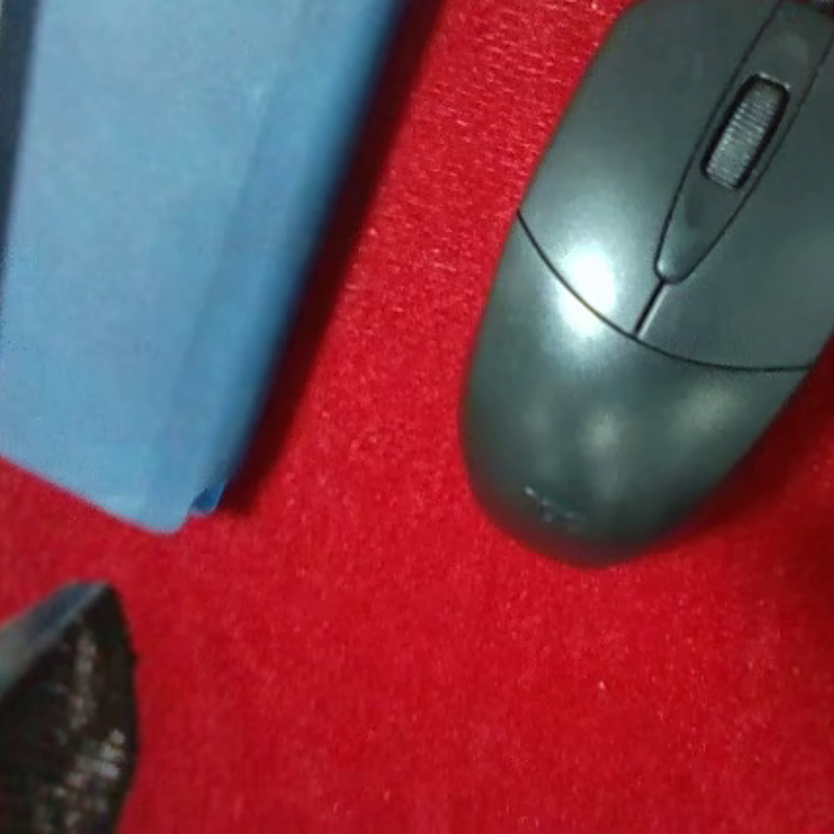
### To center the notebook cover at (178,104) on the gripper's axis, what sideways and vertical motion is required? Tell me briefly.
You'd go 2.6 inches to the left and 1.3 inches up.

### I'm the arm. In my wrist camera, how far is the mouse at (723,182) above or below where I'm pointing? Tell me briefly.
Looks like 1.1 inches up.

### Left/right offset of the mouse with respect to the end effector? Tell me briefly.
About 1.2 inches to the right.

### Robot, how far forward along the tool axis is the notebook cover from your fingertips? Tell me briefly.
4.8 inches in the pointing direction.

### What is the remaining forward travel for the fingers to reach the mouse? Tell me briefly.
The mouse is 3.4 inches ahead.

